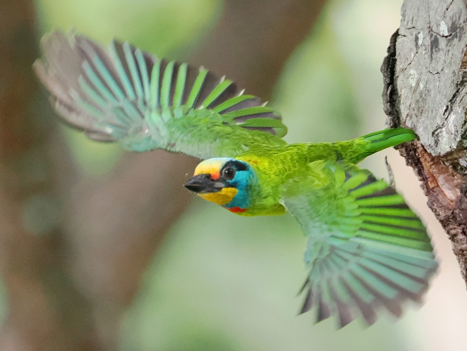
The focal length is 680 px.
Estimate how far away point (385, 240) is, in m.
0.380
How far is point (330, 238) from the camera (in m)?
0.386
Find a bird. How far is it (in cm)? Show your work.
Position in the image: (254, 167)
Edge pixels: (44, 35), (431, 277)
Size in the image = √((431 − 44)² + (277 − 35)²) = 456 px
Actual size ≈ 28.5 cm
Depth = focal length × actual size ÷ size in the image = 680 × 28.5 ÷ 456 = 42.5 cm
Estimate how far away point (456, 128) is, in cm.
36.7
